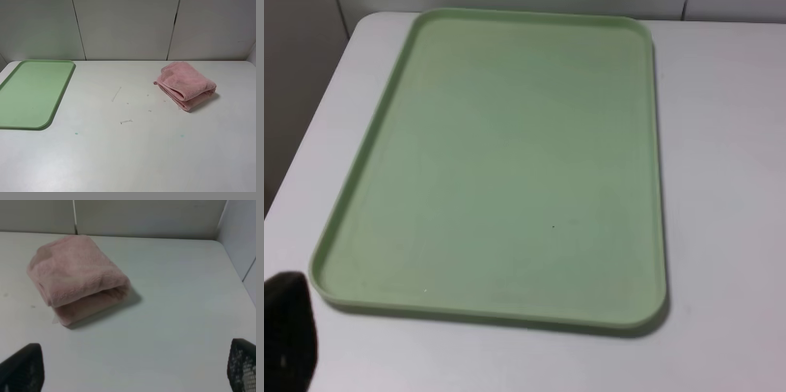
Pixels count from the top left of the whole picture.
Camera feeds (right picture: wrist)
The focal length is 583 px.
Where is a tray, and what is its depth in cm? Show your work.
Location: (507, 170)
Opposite edges: (359, 153), (659, 179)
Size in pixels = √((659 - 359)² + (179 - 153)²) = 301 px
Actual size ≈ 26.9 cm
Distance = focal length × actual size / size in pixels = 583 × 26.9 / 301 = 52.1 cm
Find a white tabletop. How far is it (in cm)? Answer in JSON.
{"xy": [740, 170], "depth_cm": 52.4}
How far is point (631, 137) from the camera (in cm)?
54.9
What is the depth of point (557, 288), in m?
0.442
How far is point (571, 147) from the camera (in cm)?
54.1
